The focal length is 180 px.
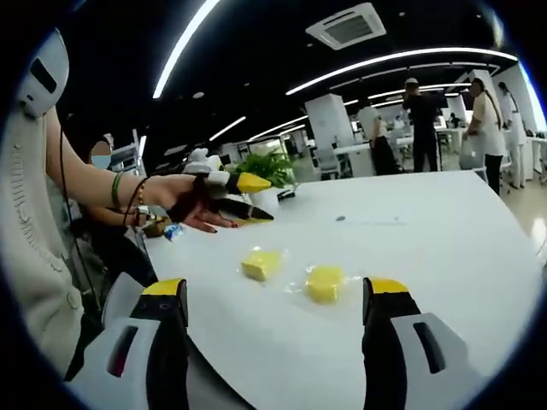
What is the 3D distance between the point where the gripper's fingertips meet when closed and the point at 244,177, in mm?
177

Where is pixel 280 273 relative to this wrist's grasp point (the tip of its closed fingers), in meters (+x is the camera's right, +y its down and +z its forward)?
(0.004, 0.133, 0.320)

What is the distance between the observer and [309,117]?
529.1cm

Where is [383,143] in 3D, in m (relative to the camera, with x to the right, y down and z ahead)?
(1.542, -0.841, 2.140)

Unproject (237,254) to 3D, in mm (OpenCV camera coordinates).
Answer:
(-134, 188, 613)

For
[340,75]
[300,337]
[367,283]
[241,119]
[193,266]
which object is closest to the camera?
[367,283]

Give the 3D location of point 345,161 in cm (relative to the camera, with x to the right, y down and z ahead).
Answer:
(142.0, -80.9, 337.2)

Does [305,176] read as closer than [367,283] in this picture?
No

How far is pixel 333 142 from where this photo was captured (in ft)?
16.89

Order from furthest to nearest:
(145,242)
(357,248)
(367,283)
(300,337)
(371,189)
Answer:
(145,242)
(371,189)
(357,248)
(300,337)
(367,283)

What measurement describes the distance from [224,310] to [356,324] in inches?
11.43

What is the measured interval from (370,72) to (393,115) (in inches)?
67.48

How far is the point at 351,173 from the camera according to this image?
3.32 metres

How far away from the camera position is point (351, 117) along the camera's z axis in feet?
17.31

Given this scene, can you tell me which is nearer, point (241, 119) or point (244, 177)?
point (244, 177)

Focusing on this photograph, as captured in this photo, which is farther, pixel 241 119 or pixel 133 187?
pixel 241 119

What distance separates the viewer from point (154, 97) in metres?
2.08

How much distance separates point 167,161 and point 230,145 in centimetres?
232.9

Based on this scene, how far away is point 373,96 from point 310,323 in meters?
6.62

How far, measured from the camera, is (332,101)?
15.762 ft

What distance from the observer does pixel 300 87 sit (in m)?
3.79

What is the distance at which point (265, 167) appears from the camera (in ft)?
2.96

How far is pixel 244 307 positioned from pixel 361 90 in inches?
262.34

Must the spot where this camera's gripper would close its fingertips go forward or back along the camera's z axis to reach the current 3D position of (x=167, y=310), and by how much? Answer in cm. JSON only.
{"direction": "back", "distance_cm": 6.0}

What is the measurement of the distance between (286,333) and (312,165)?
5245mm

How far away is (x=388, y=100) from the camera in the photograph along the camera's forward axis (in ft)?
14.50

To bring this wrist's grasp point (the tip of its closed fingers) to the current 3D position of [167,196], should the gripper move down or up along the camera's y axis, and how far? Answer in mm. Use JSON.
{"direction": "up", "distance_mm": 64}
